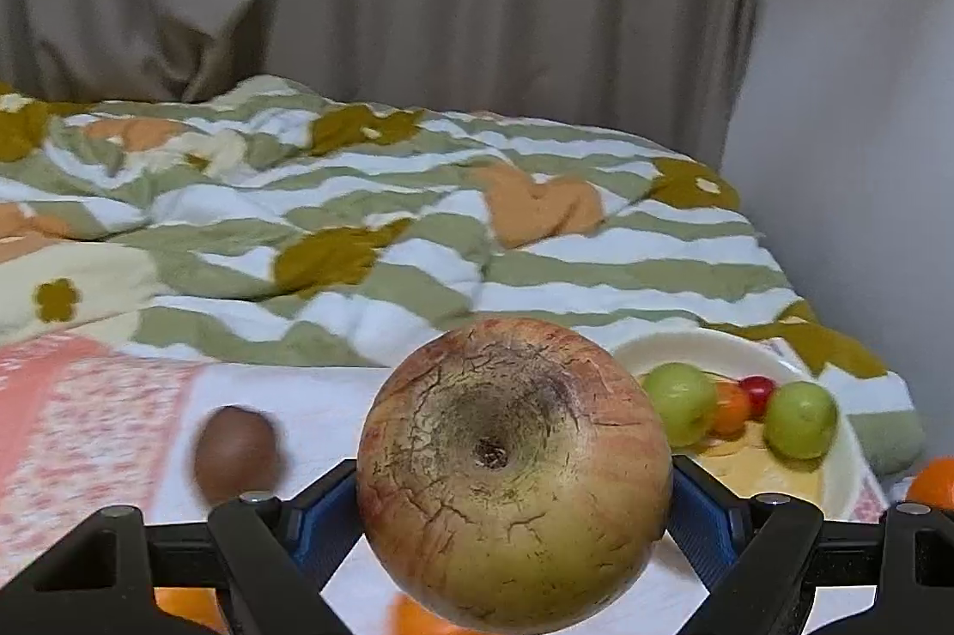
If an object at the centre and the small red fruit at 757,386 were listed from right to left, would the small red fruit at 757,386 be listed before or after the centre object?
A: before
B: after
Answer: A
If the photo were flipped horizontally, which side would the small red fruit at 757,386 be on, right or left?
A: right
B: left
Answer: B
